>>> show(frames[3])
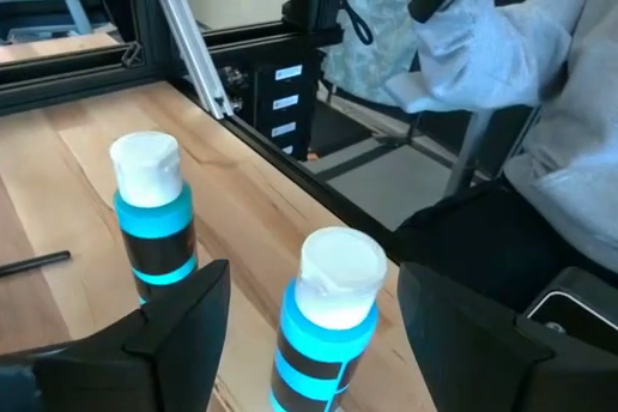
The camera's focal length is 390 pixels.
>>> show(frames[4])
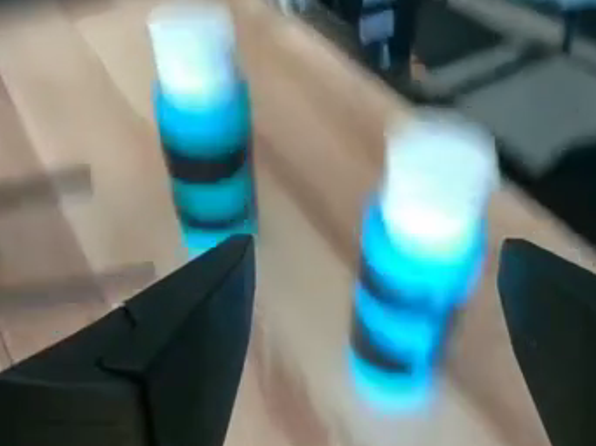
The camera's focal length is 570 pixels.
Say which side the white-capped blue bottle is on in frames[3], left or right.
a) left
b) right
a)
